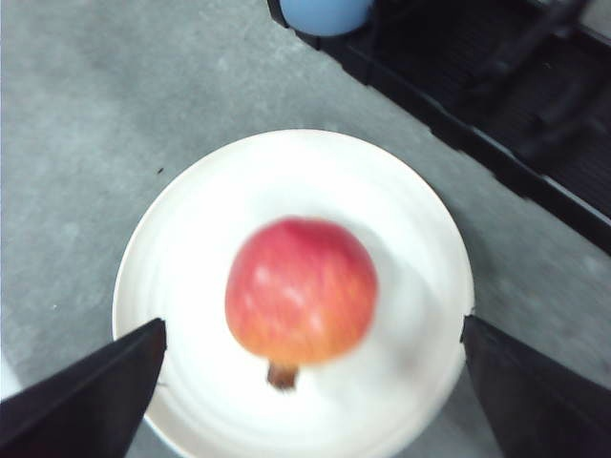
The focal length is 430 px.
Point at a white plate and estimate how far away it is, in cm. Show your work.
Location: (361, 405)
Opposite edges: (115, 293), (473, 293)
Size in the image = 473 - 115 = 358 px
Actual size ≈ 20.1 cm
Depth = focal length * actual size / size in the image = 430 * 20.1 / 358 = 24.1 cm
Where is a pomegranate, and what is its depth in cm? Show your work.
Location: (302, 291)
Opposite edges: (235, 336), (365, 249)
Size in the image = sqrt((365 - 235)^2 + (336 - 249)^2) = 156 px
Actual size ≈ 7.5 cm
Depth = focal length * actual size / size in the image = 430 * 7.5 / 156 = 20.7 cm
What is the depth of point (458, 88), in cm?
26.9
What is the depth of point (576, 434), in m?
0.075
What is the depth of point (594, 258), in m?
0.245
